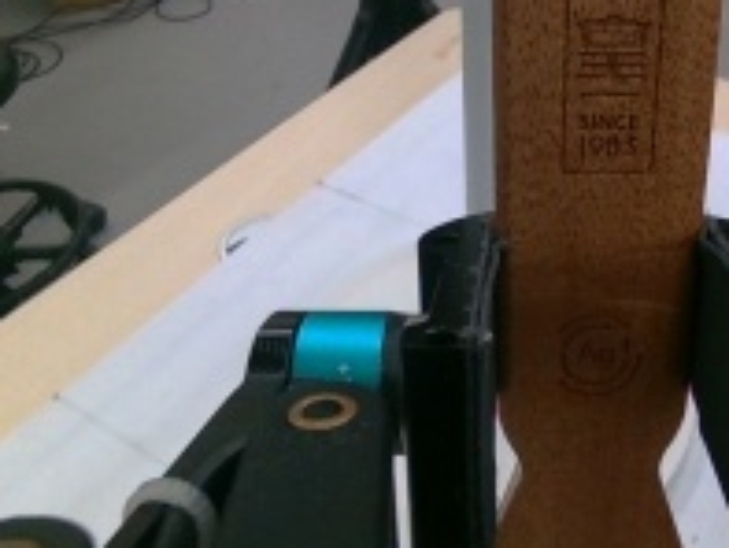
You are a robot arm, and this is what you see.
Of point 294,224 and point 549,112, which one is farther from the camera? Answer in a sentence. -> For point 549,112 versus point 294,224, the deeper object is point 294,224.
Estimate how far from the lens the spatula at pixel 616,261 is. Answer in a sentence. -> As far as I can tell, the spatula at pixel 616,261 is 0.089 m from the camera.
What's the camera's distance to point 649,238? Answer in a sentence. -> Looking through the camera, point 649,238 is about 0.087 m away.
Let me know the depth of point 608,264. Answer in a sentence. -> Point 608,264 appears at a camera distance of 0.089 m.
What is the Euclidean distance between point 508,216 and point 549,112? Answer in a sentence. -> Point 549,112 lies at a distance from point 508,216 of about 0.013 m.
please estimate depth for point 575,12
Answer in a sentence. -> In camera coordinates, point 575,12 has a depth of 0.080 m.
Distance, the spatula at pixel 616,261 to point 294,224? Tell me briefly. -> Straight-line distance, the spatula at pixel 616,261 to point 294,224: 0.438 m.
